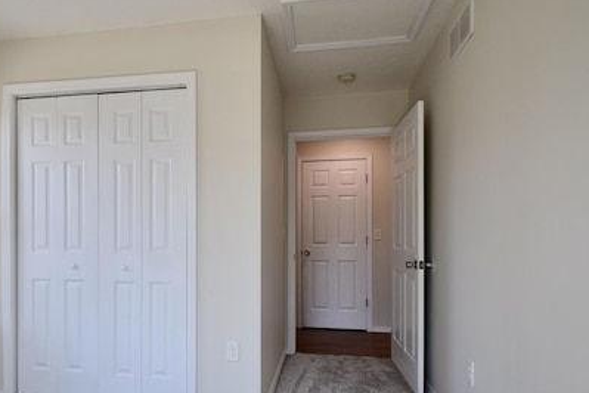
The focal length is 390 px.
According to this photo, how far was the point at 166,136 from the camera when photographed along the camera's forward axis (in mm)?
2485

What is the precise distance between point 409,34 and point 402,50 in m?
0.24

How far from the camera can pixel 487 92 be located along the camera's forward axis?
2.02 m

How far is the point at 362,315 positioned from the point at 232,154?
3.30 meters

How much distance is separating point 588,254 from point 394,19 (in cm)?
195

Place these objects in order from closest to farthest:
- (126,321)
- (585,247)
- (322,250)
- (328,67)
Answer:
1. (585,247)
2. (126,321)
3. (328,67)
4. (322,250)

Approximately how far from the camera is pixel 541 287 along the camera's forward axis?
4.83ft

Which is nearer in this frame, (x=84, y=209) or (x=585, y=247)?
(x=585, y=247)

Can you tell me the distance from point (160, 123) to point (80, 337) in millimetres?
1544

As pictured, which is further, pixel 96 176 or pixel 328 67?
pixel 328 67

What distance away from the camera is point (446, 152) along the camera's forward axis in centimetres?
264

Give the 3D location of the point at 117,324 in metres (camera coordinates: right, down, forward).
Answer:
(-1.19, 0.85, 2.37)

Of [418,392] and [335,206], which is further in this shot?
[335,206]

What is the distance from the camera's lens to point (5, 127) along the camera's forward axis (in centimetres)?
250

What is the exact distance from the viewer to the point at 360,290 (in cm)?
497

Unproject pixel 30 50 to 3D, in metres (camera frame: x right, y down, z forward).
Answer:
(-1.84, -1.00, 2.57)

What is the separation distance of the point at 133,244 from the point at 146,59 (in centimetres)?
121

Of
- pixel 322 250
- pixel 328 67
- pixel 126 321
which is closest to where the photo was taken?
pixel 126 321

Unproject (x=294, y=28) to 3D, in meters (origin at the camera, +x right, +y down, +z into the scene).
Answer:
(-0.03, -1.08, 2.71)

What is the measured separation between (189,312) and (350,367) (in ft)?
5.63

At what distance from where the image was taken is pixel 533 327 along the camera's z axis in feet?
4.94

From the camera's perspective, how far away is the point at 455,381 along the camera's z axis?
90.5 inches

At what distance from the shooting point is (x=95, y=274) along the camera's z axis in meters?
2.41
